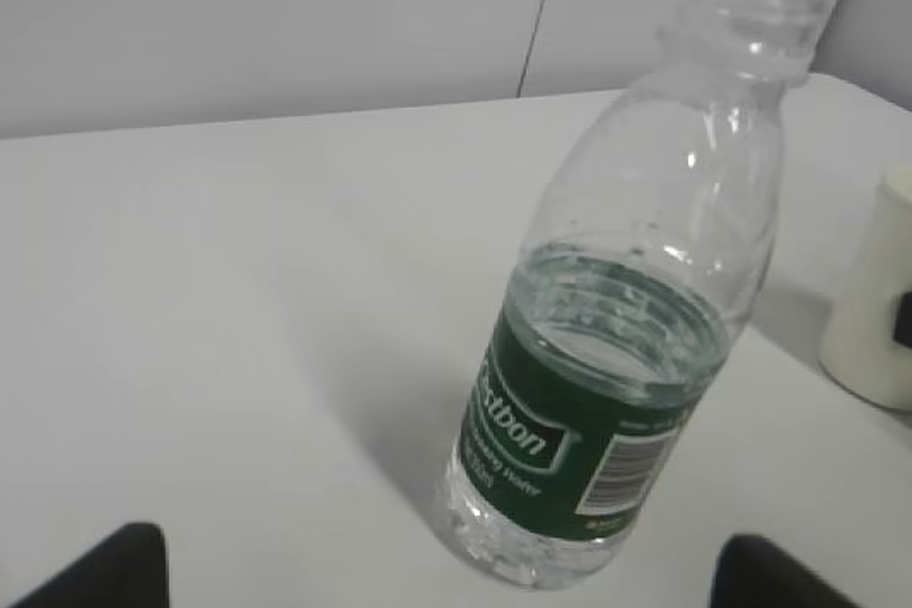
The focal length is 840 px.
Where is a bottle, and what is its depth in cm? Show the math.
Position in the image: (613, 357)
Endpoints: (530, 225), (752, 307)
Apparent size = sqrt((752 - 530)^2 + (307 - 225)^2) = 237 px
Physical size: about 5.9 cm
Distance = focal length * physical size / apparent size = 840 * 5.9 / 237 = 20.9 cm
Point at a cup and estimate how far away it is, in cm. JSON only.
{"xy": [871, 306], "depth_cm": 34.3}
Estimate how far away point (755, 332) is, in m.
0.392
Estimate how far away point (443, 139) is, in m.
0.500
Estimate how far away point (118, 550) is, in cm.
10.5
